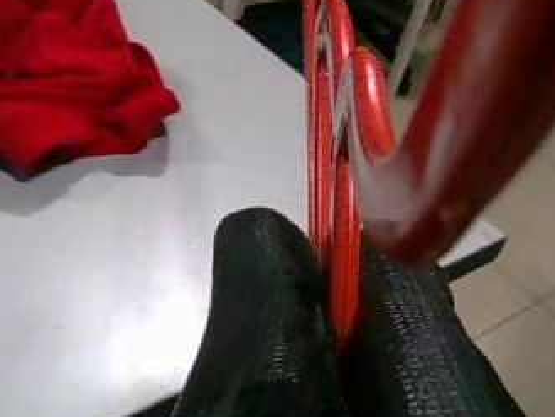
Query: I need to know: is the spot at x=199, y=49 nearer the camera than the spot at x=19, y=270 is?
[A] Yes
[B] No
Result: [B] No
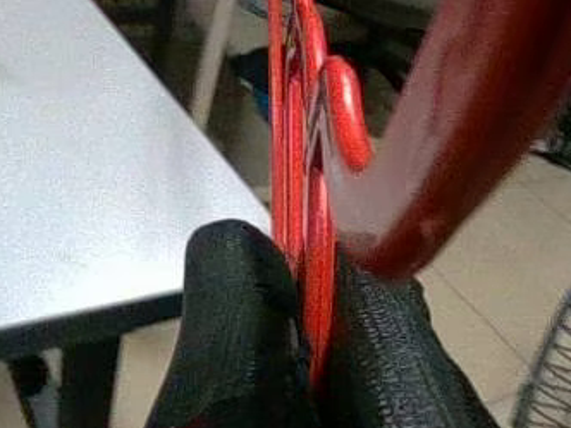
Query: I need to know: is the spot at x=104, y=26 nearer the camera than the spot at x=76, y=382 is?
[A] Yes
[B] No
Result: [B] No
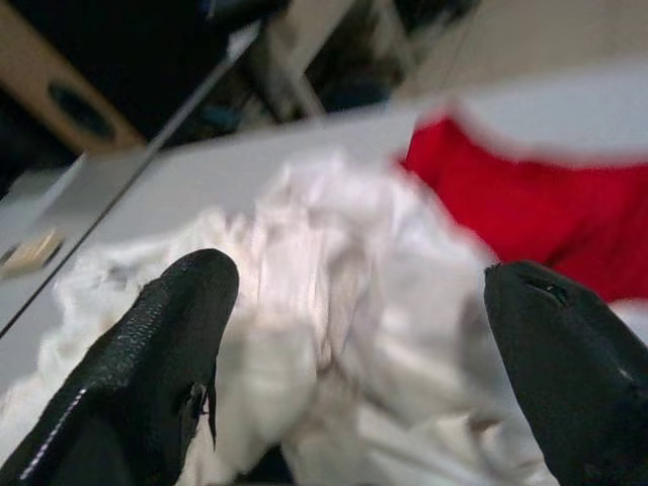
Query: I need to know: is the crumpled white garment at x=334, y=333 nearer the camera than the spot at x=579, y=368 is?
[A] No
[B] Yes
Result: [A] No
